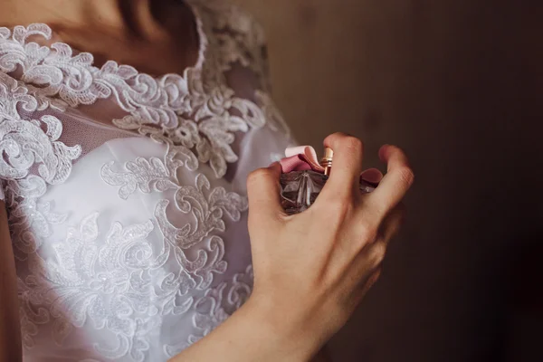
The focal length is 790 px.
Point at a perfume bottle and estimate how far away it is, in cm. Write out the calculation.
Location: (309, 185)
Edge pixels: (281, 195), (376, 185)
Size in pixels = sqrt((376 - 281)^2 + (195 - 185)^2) = 96 px
Real size ≈ 5.8 cm
Depth = focal length * real size / size in pixels = 790 * 5.8 / 96 = 47.7 cm
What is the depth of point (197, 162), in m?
0.558
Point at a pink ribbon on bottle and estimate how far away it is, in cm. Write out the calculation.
Location: (312, 164)
Edge pixels: (281, 159), (382, 177)
Size in pixels = sqrt((382 - 281)^2 + (177 - 159)^2) = 103 px
Real size ≈ 6.3 cm
Depth = focal length * real size / size in pixels = 790 * 6.3 / 103 = 48.3 cm
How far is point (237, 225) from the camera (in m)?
0.576
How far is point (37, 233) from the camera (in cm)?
50.5
